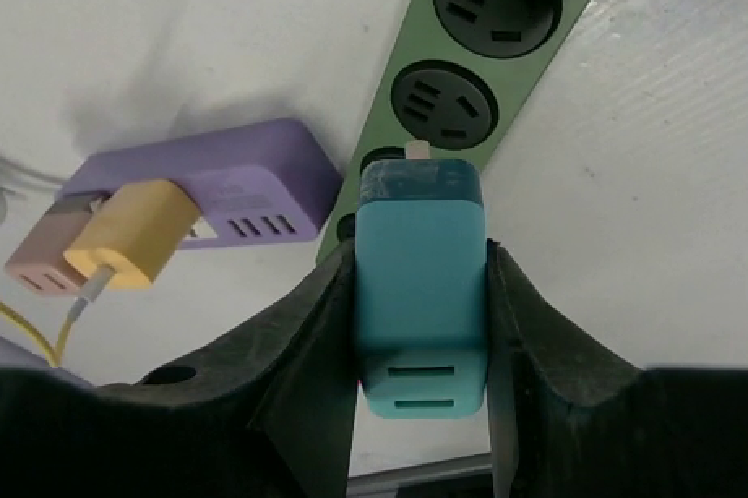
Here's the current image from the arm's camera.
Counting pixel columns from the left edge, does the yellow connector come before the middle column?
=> Yes.
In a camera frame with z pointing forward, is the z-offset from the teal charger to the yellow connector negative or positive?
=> Positive.
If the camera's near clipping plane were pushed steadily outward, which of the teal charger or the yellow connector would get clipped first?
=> The teal charger.
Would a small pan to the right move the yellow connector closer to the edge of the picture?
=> Yes.
